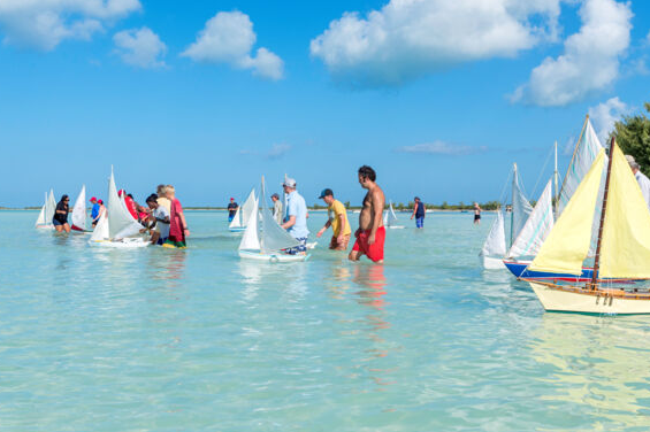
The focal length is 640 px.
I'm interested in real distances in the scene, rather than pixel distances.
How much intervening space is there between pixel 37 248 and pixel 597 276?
67.2ft

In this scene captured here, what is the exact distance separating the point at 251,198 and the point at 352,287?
23.7 m

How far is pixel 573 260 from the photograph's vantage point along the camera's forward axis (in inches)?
357

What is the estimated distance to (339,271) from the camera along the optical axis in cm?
1496

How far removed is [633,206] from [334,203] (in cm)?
944

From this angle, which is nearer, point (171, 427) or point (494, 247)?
point (171, 427)

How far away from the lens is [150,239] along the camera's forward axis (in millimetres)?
23650

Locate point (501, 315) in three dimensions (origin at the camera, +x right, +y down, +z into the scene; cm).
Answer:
(254, 144, 920)

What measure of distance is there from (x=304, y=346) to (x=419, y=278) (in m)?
7.18

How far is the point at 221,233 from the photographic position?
37.6 meters

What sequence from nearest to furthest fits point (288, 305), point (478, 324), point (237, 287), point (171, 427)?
point (171, 427) < point (478, 324) < point (288, 305) < point (237, 287)

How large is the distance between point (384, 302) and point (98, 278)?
21.9 ft

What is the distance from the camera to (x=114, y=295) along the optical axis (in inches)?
434

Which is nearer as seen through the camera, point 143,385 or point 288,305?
point 143,385

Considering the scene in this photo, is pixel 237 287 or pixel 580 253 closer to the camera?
pixel 580 253

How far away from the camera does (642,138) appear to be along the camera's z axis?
128 ft

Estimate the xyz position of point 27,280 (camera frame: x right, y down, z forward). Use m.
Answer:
(-6.19, 1.35, 13.28)

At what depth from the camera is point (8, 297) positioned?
10.9 metres

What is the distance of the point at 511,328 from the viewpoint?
27.0ft

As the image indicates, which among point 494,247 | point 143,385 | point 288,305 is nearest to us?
point 143,385

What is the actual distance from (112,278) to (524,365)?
980cm

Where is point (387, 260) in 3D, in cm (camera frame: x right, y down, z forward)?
(183, 131, 1880)

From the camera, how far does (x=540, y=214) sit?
1286cm
